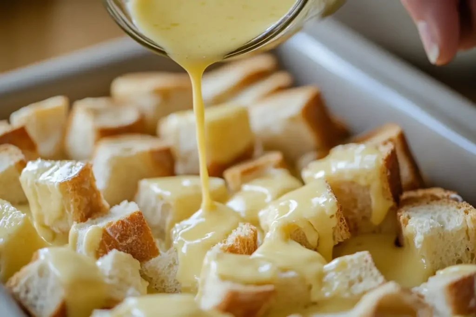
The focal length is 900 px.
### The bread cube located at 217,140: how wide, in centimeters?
Approx. 3.8 centimetres

